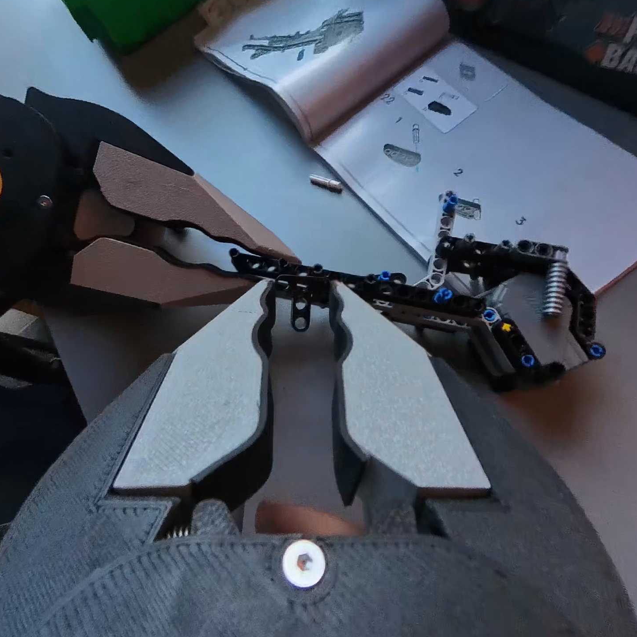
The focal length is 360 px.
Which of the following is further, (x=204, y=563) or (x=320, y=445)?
(x=320, y=445)

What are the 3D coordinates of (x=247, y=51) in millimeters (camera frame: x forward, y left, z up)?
(285, 58, 216)

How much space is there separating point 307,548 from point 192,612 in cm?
1.7

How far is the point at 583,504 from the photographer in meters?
0.169

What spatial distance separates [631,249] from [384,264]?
0.128 m

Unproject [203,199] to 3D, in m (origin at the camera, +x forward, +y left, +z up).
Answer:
(0.160, 0.053, 0.054)

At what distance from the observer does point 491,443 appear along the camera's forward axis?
0.073 m

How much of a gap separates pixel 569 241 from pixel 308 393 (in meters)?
0.169

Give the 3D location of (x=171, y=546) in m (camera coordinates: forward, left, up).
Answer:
(0.050, 0.021, -0.033)

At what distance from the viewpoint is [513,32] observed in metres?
0.234

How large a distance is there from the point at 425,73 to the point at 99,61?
0.320 meters

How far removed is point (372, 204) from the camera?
23.5cm

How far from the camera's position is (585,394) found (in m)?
0.182

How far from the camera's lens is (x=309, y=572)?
0.053 metres

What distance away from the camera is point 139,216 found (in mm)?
157

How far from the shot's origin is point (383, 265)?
0.223 meters

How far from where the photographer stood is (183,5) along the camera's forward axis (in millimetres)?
331

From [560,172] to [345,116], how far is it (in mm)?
143

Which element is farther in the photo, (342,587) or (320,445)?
(320,445)

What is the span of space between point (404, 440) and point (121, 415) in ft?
0.198
